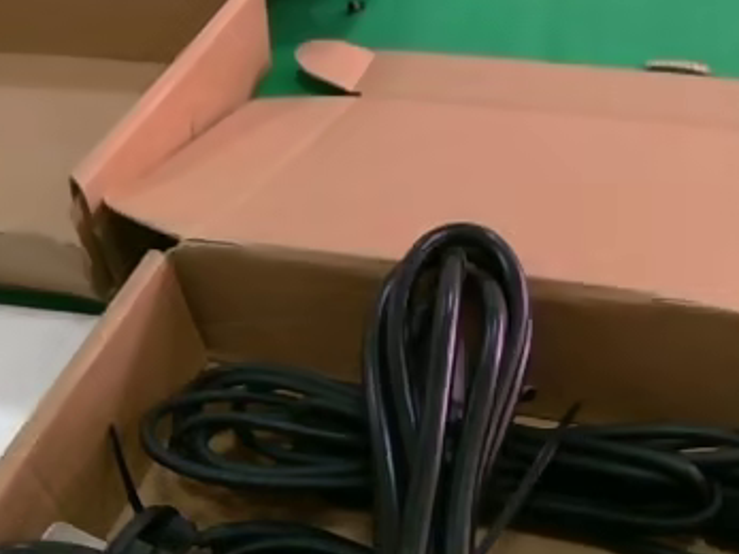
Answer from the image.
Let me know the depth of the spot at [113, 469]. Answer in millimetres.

Approximately 260 millimetres.

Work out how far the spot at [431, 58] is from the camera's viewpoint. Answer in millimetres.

It's about 443 millimetres away.

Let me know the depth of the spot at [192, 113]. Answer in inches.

The camera is 14.4 inches from the spot at [192, 113].

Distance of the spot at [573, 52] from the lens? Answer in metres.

Looks like 0.438 metres.

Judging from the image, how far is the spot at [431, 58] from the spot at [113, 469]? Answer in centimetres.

Close to 27.5 centimetres.

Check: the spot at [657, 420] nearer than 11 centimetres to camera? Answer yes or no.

no

